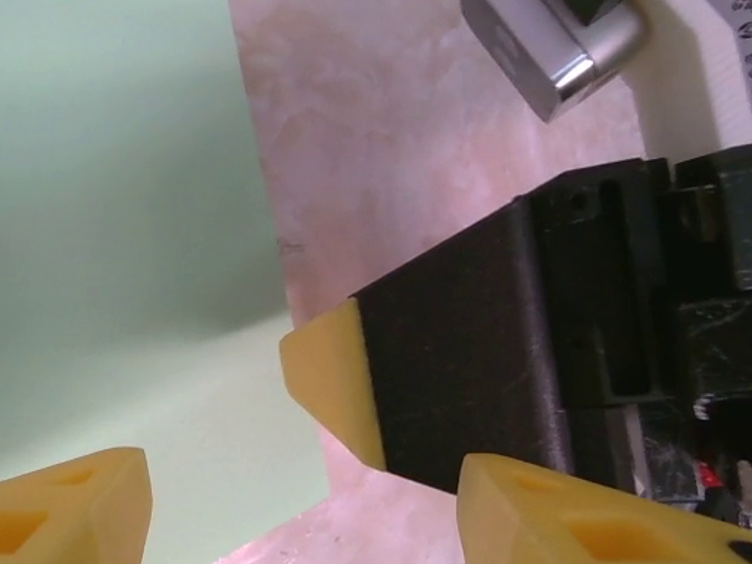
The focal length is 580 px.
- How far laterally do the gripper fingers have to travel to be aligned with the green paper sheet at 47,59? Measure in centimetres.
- 7.0 cm to the left
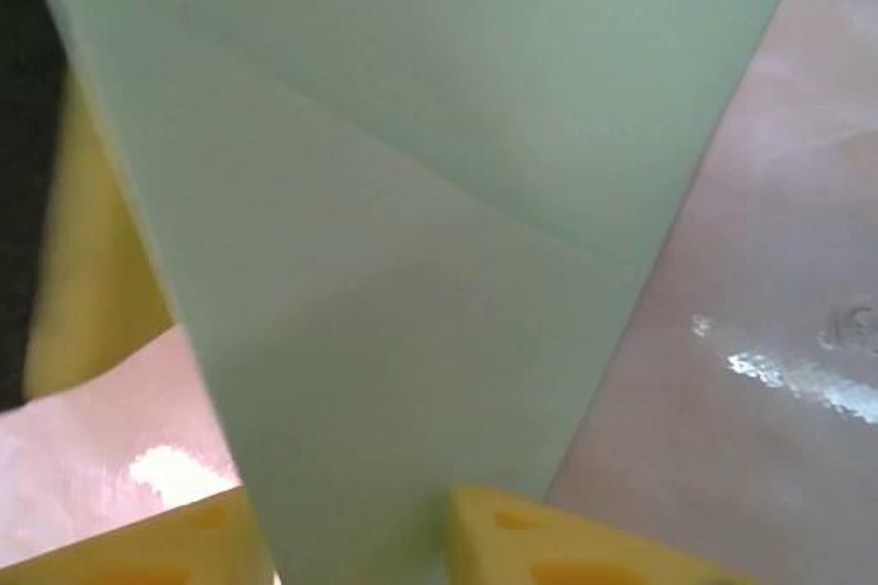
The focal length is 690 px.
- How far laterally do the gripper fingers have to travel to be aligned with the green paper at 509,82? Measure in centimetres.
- 2.3 cm to the right
